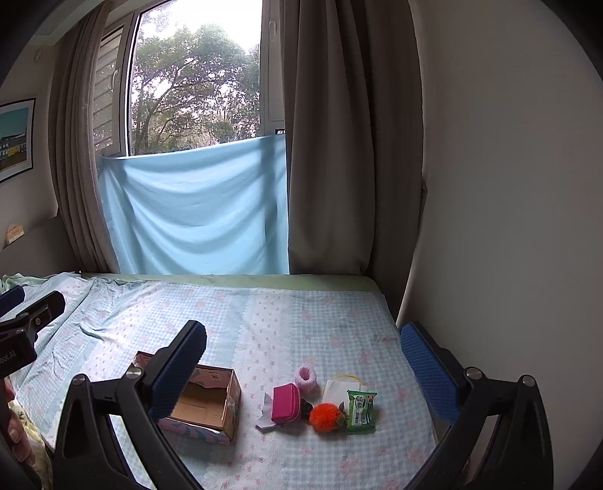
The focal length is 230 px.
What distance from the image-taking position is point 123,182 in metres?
1.031

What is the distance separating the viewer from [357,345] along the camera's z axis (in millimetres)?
675

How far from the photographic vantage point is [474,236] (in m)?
0.529

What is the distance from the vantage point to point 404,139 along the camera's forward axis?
0.751 metres

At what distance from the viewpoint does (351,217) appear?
35.29 inches

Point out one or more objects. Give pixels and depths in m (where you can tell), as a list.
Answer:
- green tissue packet [361, 409]: 0.441 m
- pink fluffy ring [305, 376]
- orange pompom [325, 417]: 0.425 m
- wall [508, 225]
- magenta pouch [286, 401]: 0.468 m

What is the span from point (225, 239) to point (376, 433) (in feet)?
3.697

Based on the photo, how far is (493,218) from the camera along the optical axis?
43.7 cm

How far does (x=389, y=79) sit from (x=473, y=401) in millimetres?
1004

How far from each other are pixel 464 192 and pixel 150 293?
4.287 ft

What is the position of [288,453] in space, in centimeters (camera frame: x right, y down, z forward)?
(-3.0, 44.1, 38.2)

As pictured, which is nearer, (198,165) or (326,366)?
(326,366)

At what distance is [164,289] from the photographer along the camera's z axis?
36.57 inches

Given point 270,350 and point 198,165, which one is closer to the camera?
point 270,350

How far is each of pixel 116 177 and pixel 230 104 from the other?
836mm

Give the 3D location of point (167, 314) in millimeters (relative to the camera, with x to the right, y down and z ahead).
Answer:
(-542, 224, 799)

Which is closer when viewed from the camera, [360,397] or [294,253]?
[360,397]

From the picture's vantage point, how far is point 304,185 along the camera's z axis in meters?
0.878
